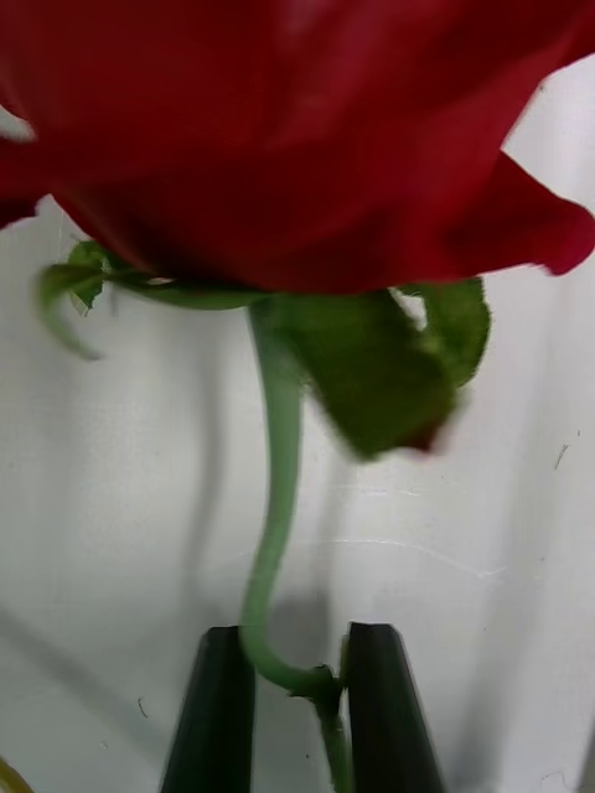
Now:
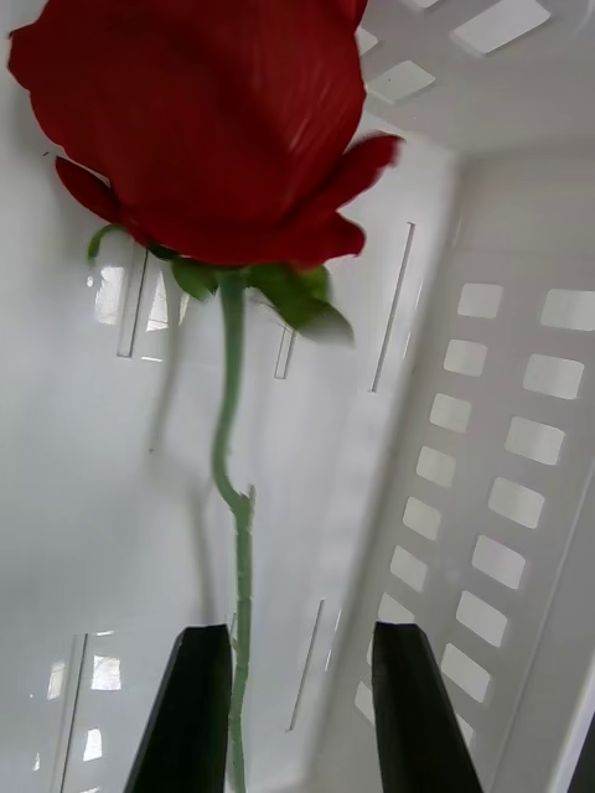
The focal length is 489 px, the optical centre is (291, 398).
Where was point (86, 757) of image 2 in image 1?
out of view
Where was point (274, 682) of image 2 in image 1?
out of view
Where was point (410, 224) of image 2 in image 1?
out of view
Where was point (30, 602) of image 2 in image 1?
out of view
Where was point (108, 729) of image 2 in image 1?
out of view
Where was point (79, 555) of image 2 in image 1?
out of view
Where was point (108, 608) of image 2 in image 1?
out of view
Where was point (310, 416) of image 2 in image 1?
out of view
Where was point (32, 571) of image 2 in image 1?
out of view
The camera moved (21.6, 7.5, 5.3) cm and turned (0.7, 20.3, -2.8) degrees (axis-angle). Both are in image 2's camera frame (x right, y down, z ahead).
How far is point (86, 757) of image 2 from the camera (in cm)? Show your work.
In image 1: out of view, so can't triangulate
Estimated depth ~ 19.1 cm
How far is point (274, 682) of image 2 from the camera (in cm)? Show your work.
In image 1: out of view, so can't triangulate
Estimated depth ~ 22.6 cm
